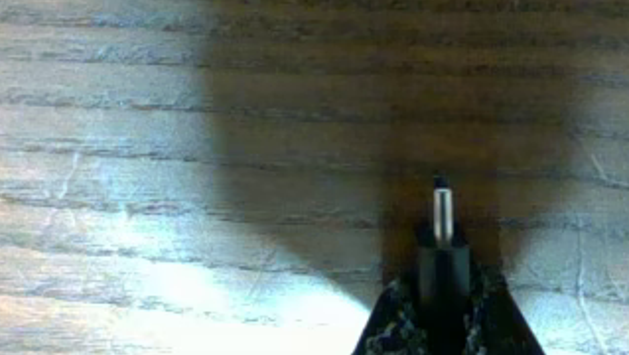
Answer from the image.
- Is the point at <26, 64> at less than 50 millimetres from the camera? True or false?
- False.
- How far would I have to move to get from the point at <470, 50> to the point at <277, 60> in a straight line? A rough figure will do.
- Roughly 24 millimetres.
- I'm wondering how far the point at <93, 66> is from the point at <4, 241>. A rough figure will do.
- 32 millimetres or so.
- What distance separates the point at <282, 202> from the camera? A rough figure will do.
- I'd say 91 millimetres.
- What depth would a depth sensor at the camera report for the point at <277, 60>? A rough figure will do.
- 81 millimetres from the camera.
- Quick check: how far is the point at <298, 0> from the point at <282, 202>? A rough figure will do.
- Roughly 28 millimetres.
